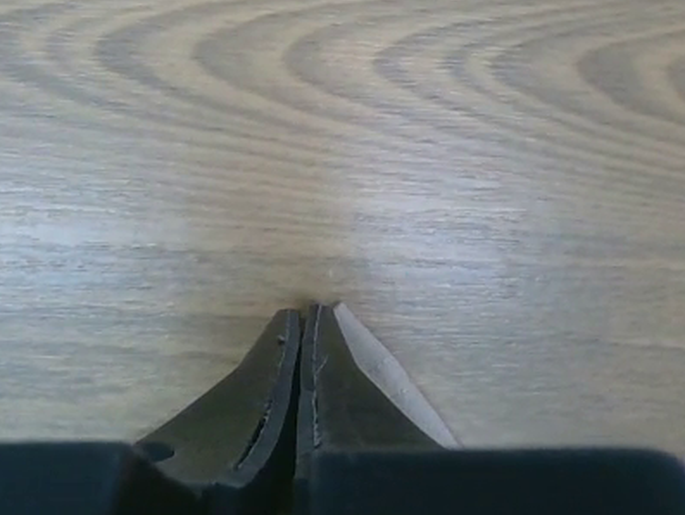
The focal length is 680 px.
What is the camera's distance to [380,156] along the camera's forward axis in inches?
6.05

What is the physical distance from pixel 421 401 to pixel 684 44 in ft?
0.34

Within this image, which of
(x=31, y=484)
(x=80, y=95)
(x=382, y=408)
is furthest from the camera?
(x=80, y=95)

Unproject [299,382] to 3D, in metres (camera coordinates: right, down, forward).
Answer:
(-0.006, 0.018, 0.101)

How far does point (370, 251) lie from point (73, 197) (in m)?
0.07

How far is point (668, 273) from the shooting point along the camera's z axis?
0.533 feet

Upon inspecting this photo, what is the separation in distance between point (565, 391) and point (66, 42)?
13.8 cm

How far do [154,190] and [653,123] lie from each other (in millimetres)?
116

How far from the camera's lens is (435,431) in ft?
0.52

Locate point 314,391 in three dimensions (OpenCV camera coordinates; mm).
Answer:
(-4, 19, 96)

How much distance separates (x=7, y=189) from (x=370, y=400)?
9.9 centimetres

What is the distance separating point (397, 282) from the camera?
0.16m

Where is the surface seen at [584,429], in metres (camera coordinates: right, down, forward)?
(0.057, 0.041, 0.163)

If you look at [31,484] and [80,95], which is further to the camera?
[80,95]

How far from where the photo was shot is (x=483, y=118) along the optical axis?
0.15 metres

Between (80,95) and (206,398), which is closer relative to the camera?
(206,398)

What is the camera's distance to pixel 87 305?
0.15 metres

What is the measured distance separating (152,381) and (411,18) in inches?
3.93

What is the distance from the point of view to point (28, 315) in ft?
0.49

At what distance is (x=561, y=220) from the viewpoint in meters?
0.16

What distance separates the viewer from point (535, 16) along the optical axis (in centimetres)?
15.5

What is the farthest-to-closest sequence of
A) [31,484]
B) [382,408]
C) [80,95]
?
1. [80,95]
2. [382,408]
3. [31,484]

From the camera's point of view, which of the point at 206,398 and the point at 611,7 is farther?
the point at 611,7
